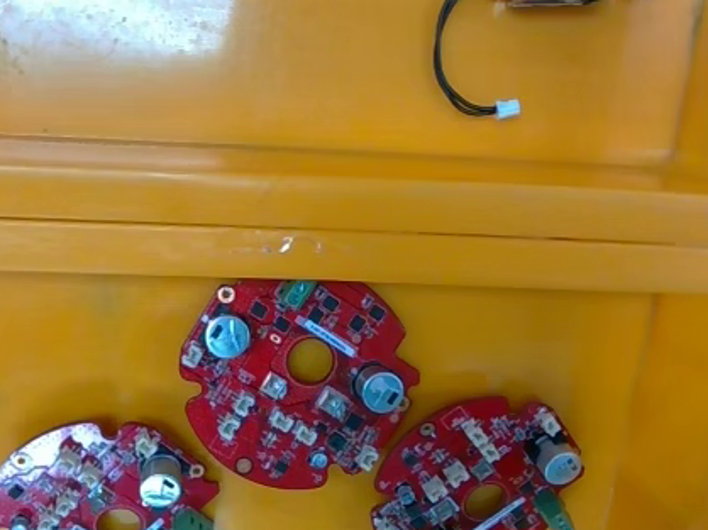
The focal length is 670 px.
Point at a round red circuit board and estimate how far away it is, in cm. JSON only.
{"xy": [248, 405], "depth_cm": 26.3}
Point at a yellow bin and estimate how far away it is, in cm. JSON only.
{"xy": [112, 82], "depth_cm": 23.6}
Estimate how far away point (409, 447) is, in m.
0.272
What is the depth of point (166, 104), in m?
0.239
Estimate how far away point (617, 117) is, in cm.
24.9
